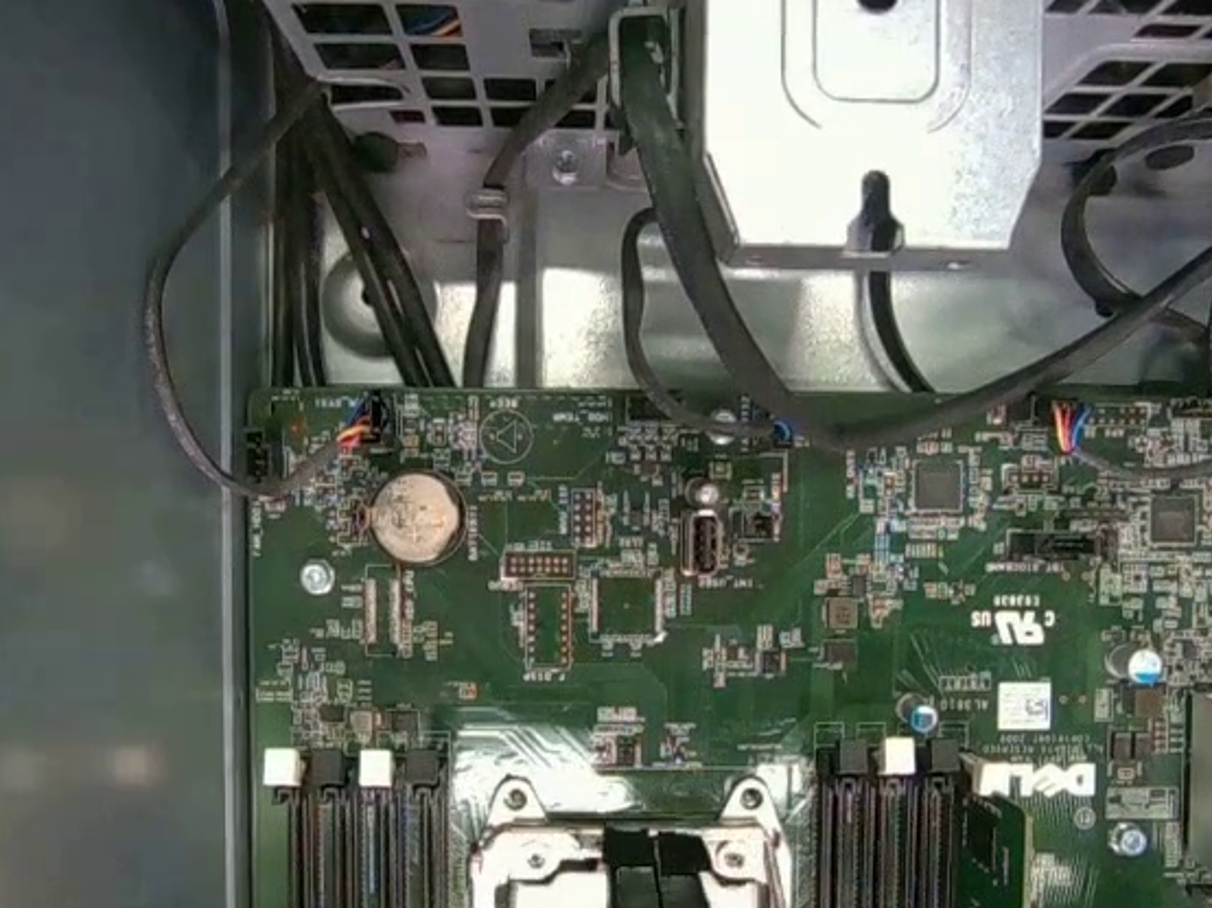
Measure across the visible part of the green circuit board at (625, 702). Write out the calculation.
True size: about 22.8 cm
Endpoints: (253, 695), (1187, 713)
Apparent size = sqrt((1187 - 253)^2 + (713 - 695)^2) = 934 px
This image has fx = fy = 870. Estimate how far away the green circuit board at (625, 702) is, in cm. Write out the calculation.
Depth = focal length * true size / apparent size = 870 * 22.8 / 934 = 21.2 cm
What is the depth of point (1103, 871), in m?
0.21
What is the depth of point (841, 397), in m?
0.21
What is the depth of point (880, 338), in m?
0.21
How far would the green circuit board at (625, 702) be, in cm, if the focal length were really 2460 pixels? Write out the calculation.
Depth = focal length * true size / apparent size = 2460 * 22.8 / 934 = 60.1 cm
